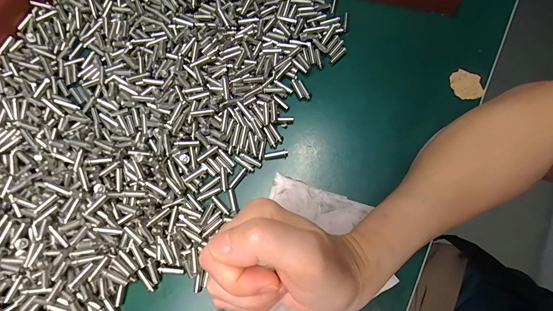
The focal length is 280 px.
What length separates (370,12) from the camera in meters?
0.349

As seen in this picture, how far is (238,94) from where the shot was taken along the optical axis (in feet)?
0.855

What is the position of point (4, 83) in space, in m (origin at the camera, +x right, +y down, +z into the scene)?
(-0.261, -0.069, 0.271)

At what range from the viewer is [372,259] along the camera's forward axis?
0.513 ft

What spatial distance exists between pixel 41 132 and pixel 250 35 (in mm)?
214

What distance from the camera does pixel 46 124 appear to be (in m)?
0.262

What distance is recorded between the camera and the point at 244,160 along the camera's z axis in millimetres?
246

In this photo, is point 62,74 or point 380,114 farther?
point 380,114

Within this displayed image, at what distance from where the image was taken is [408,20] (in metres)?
0.312

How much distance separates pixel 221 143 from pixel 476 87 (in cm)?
23.6

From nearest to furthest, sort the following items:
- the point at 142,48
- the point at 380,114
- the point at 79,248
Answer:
the point at 79,248
the point at 142,48
the point at 380,114

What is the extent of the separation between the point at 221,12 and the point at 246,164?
0.505 feet

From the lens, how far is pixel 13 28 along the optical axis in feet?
0.929

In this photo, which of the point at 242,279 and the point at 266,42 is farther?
the point at 266,42

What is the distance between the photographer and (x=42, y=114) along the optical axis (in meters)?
0.265

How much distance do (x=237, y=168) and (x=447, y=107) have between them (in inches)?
10.13

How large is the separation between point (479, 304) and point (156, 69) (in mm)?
446

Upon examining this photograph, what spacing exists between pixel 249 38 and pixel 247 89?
55mm

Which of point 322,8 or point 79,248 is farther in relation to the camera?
point 322,8

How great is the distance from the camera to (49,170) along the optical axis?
0.794 ft

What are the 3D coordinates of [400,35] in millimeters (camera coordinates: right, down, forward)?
(147, -143, 335)

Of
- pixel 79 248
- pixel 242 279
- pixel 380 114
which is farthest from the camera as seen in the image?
pixel 380 114

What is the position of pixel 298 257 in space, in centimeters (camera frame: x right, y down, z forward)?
(1.0, 4.5, 12.5)
